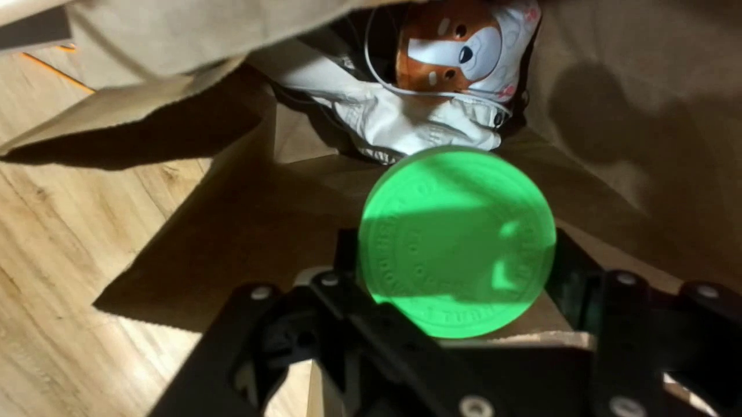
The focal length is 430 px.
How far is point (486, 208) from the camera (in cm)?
14.1
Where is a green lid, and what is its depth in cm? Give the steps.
Location: (457, 233)
Endpoints: (373, 188), (538, 293)
Size in pixels = sqrt((538 - 373)**2 + (293 - 188)**2) = 196 px
Real size ~ 6.9 cm
Distance from the camera = focal length * real size / size in pixels = 430 * 6.9 / 196 = 15.1 cm
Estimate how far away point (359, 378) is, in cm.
10.2
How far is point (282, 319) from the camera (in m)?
0.110
